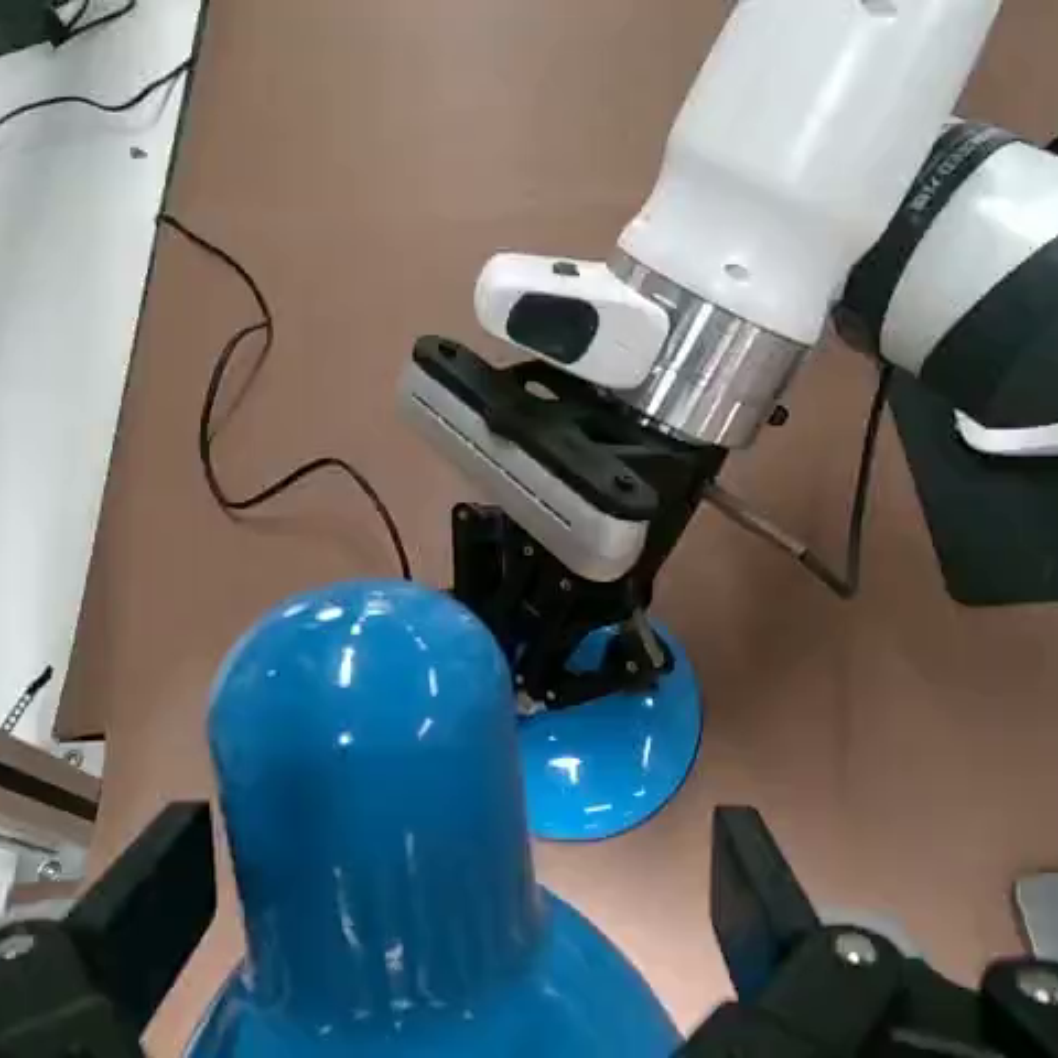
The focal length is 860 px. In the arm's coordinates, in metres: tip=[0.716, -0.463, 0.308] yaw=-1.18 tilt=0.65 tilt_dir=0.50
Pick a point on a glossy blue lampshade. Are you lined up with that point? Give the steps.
Glossy blue lampshade: pixel (382, 818)
Spot straight below the gripper: (468, 818)
Offset right in the picture ≈ -0.008 m
Offset up in the picture ≈ -0.006 m
Picture right, in the arm's axes = (cos(yaw), sin(yaw)) = (cos(-1.18), sin(-1.18)) = (0.381, -0.925)
Picture up, in the arm's axes = (-sin(yaw), cos(yaw)) = (0.925, 0.381)
Move = offset right * picture right + offset up * picture up = -0.008 * (0.381, -0.925) + (-0.006) * (0.925, 0.381) = (-0.009, 0.005) m
Target = tip + move = (0.716, -0.463) + (-0.009, 0.005) = (0.707, -0.458) m
Distance to move = sqrt((-0.009)^2 + 0.005^2) = 0.010 m
Lined up (within 0.02 m)? 0.010 < 0.02, so yes
